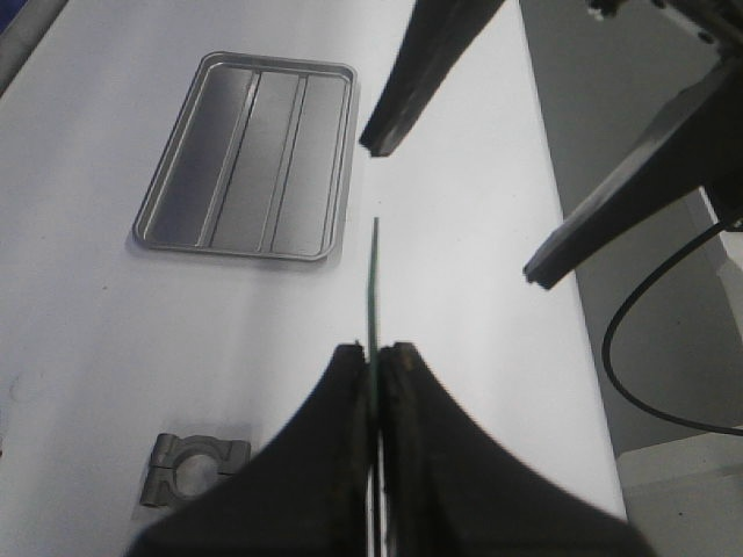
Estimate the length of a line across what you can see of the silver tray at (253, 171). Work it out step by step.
True size ≈ 15.0 cm
Opposite edges: (166, 147), (350, 167)
Size in the image = √((350 − 166)² + (167 − 147)²) = 185 px
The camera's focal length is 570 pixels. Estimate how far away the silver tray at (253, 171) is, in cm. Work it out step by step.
Depth = focal length × true size / size in the image = 570 × 15.0 / 185 = 46.2 cm
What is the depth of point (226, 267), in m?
0.408
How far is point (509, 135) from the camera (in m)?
0.514
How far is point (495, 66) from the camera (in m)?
0.574
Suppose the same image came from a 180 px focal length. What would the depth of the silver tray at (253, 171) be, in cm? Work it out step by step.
Depth = focal length × true size / size in the image = 180 × 15.0 / 185 = 14.6 cm
